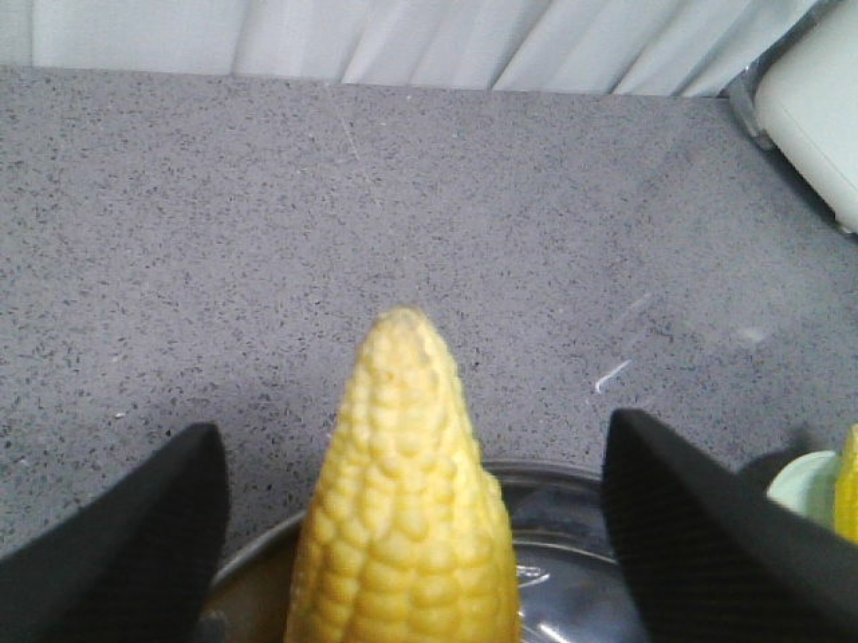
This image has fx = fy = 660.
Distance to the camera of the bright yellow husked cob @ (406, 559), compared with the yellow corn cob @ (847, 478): closer.
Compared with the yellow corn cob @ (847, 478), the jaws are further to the left in the image.
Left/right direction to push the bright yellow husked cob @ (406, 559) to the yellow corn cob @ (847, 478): right.
